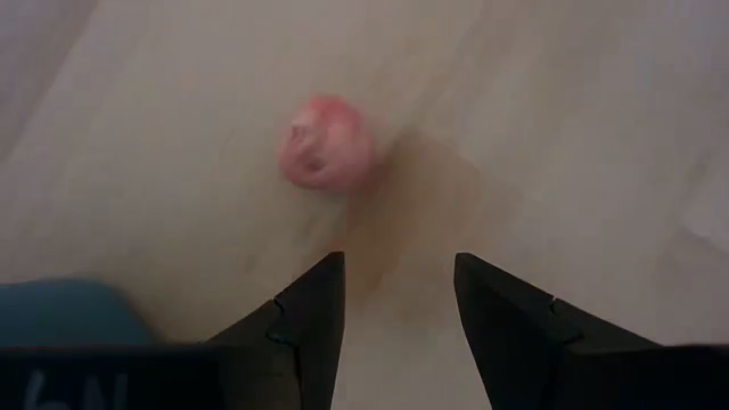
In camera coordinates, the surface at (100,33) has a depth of 12.0 cm.
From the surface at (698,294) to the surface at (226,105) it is 16.5 cm.
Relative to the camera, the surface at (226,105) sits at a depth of 12.0 cm.
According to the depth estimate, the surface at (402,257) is 12.1 cm from the camera.
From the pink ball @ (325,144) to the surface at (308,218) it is 2.8 cm.
